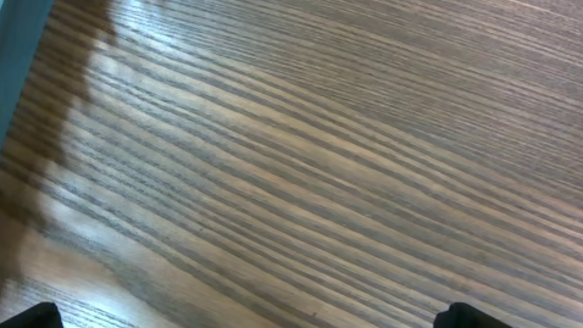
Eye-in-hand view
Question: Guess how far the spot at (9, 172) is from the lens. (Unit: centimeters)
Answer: 20 cm

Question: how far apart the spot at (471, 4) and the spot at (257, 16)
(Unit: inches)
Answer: 4 in

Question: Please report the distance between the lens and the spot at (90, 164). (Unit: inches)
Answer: 8 in

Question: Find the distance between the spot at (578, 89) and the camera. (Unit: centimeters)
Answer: 20 cm

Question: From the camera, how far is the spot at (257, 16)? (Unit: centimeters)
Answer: 20 cm

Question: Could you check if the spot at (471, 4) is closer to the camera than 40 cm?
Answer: yes

